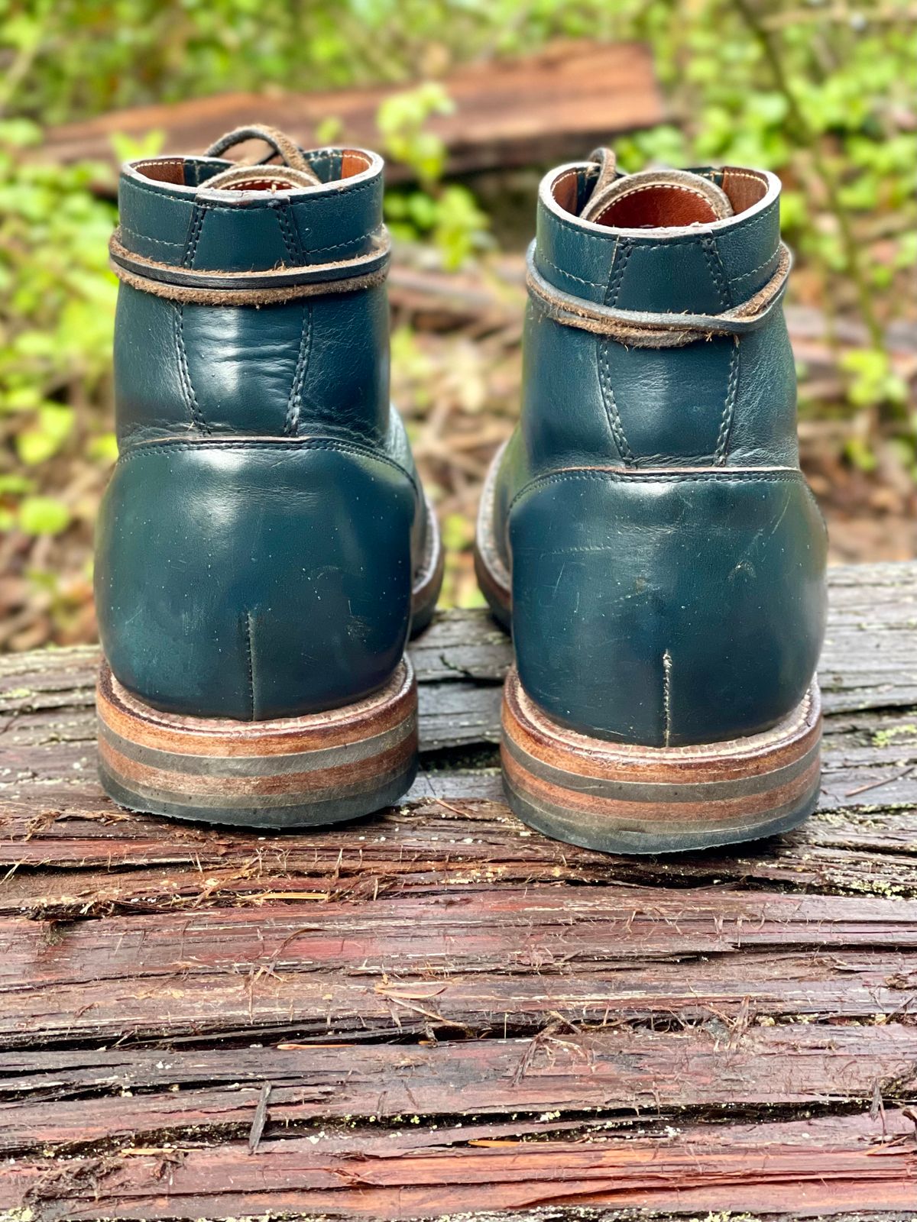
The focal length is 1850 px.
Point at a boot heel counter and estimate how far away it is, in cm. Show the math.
Pixel: (254, 576)
Edges: (95, 588), (409, 564)
Span in pixels = sqrt((409 - 95)^2 + (588 - 564)^2) = 315 px
Actual span ≈ 7.8 cm
Distance from the camera = focal length * actual span / span in pixels = 1850 * 7.8 / 315 = 45.8 cm
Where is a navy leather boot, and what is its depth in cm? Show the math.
Pixel: (658, 522)
Edges: (653, 175), (663, 849)
Span in pixels = sqrt((663 - 653)^2 + (849 - 175)^2) = 674 px
Actual span ≈ 16.5 cm
Distance from the camera = focal length * actual span / span in pixels = 1850 * 16.5 / 674 = 45.3 cm
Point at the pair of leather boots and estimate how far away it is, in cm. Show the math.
Pixel: (565, 513)
Edges: (120, 431), (824, 602)
Span in pixels = sqrt((824 - 120)^2 + (602 - 431)^2) = 724 px
Actual span ≈ 17.9 cm
Distance from the camera = focal length * actual span / span in pixels = 1850 * 17.9 / 724 = 45.7 cm
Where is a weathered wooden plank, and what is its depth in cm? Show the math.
Pixel: (468, 134)
Edges: (46, 140), (658, 95)
Span in pixels = sqrt((658 - 46)^2 + (140 - 95)^2) = 614 px
Actual span ≈ 39.6 cm
Distance from the camera = focal length * actual span / span in pixels = 1850 * 39.6 / 614 = 119.3 cm
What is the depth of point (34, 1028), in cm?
42.2
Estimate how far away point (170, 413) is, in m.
0.46
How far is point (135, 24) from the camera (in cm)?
129.2
